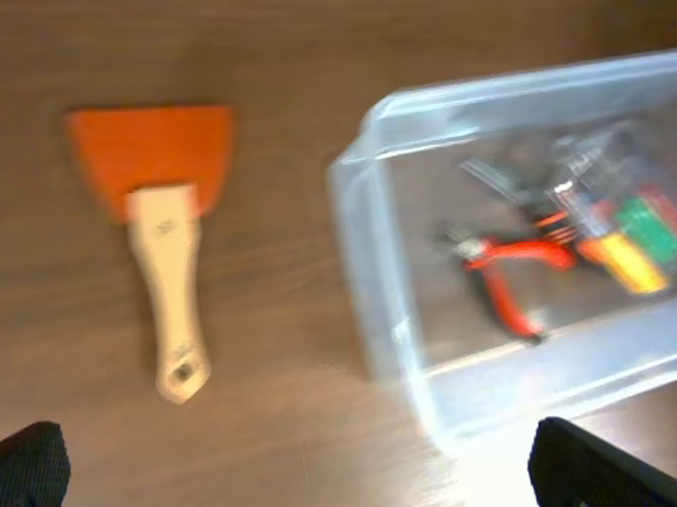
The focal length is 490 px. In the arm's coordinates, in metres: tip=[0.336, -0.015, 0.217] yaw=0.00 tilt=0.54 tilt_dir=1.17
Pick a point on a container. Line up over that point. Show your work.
Container: pixel (627, 344)
Where the gripper would land: (219, 337)
Gap right in the picture ≈ 0.297 m
Gap up in the picture ≈ -0.007 m
Picture right, in the arm's axes = (cos(yaw), sin(yaw)) = (cos(0.00), sin(0.00)) = (1.000, 0.000)
Picture up, in the arm's axes = (-sin(yaw), cos(yaw)) = (0.000, 1.000)
Move = gap right · picture right + gap up · picture up = 0.297 · (1.000, 0.000) + (-0.007) · (0.000, 1.000) = (0.297, -0.007) m
Target = tip + move = (0.336, -0.015) + (0.297, -0.007) = (0.633, -0.022) m
Length of the move = √(0.297² + (-0.007)²) = 0.297 m
Lined up before the move (within 0.02 m)? 0.297 ≥ 0.02, so no
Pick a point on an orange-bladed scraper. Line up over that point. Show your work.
Orange-bladed scraper: pixel (151, 150)
Where the gripper would land: (219, 337)
Gap right in the picture ≈ -0.044 m
Gap up in the picture ≈ 0.117 m
Picture right, in the arm's axes = (cos(yaw), sin(yaw)) = (cos(0.00), sin(0.00)) = (1.000, 0.000)
Picture up, in the arm's axes = (-sin(yaw), cos(yaw)) = (0.000, 1.000)
Move = gap right · picture right + gap up · picture up = -0.044 · (1.000, 0.000) + 0.117 · (0.000, 1.000) = (-0.044, 0.117) m
Target = tip + move = (0.336, -0.015) + (-0.044, 0.117) = (0.292, 0.102) m
Length of the move = √((-0.044)² + 0.117²) = 0.125 m
Lined up before the move (within 0.02 m)? 0.125 ≥ 0.02, so no
